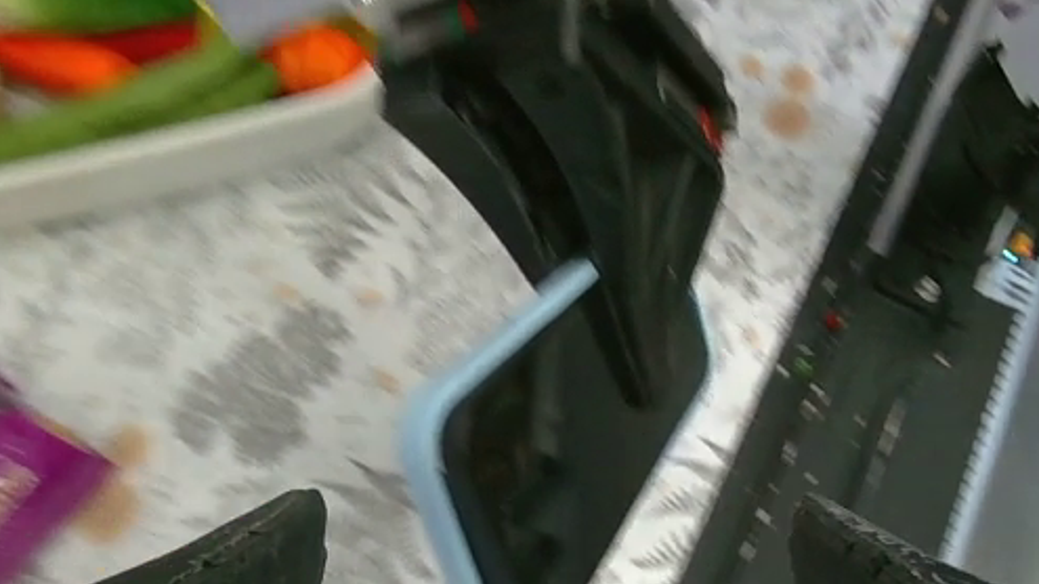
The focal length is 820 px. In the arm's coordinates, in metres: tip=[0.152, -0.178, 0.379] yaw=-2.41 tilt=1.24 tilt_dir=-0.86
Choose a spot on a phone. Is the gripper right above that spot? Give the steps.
Phone: pixel (532, 456)
Where the gripper would land: (535, 569)
Error right in the picture ≈ -0.002 m
Error up in the picture ≈ 0.027 m
Picture right, in the arm's axes = (cos(yaw), sin(yaw)) = (cos(-2.41), sin(-2.41)) = (-0.744, -0.668)
Picture up, in the arm's axes = (-sin(yaw), cos(yaw)) = (0.668, -0.744)
Move = error right × picture right + error up × picture up = -0.002 × (-0.744, -0.668) + 0.027 × (0.668, -0.744) = (0.020, -0.019) m
Target = tip + move = (0.152, -0.178) + (0.020, -0.019) = (0.172, -0.197) m
Distance to move = √(0.020² + (-0.019)²) = 0.028 m
Lined up (within 0.02 m)? 0.028 ≥ 0.02, so no
